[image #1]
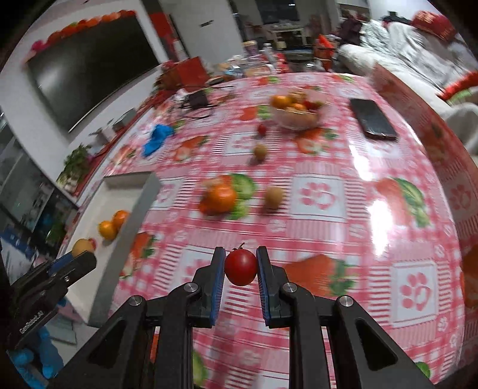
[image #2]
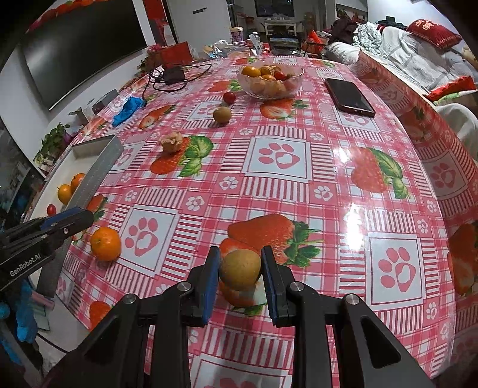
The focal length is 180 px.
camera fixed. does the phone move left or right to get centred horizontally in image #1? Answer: left
